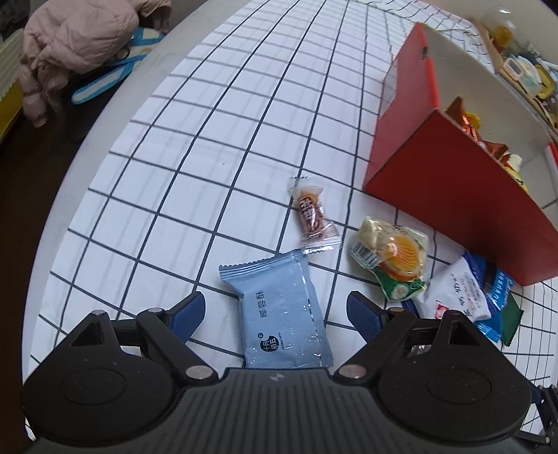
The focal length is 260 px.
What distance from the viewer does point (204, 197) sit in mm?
196

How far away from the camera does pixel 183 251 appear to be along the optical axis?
0.18 m

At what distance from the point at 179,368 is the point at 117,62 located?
94.0 centimetres

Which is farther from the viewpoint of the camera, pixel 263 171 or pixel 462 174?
pixel 263 171

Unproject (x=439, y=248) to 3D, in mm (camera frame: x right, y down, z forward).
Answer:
(159, 15, 218)

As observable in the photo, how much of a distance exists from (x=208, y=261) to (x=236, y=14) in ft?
1.29

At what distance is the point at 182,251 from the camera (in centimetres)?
18.0

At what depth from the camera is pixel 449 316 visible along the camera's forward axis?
0.265ft

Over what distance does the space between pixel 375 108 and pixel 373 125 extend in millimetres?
33

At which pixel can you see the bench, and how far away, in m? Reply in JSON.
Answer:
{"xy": [115, 115], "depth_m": 0.208}

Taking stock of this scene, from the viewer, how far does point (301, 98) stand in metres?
0.25

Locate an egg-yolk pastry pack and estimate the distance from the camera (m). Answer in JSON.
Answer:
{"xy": [394, 256], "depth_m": 0.171}

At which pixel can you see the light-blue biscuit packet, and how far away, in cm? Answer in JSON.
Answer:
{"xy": [279, 310], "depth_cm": 15.9}

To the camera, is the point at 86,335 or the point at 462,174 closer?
the point at 86,335

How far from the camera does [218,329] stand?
0.546 ft

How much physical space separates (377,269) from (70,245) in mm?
240

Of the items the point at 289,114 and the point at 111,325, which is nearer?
the point at 111,325

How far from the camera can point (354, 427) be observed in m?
0.04

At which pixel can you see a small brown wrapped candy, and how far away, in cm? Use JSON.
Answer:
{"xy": [314, 215], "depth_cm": 19.0}

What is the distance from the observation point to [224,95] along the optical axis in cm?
23.5

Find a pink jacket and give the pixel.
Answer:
[70, 42]

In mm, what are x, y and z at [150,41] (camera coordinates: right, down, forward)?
(-432, -656, 639)
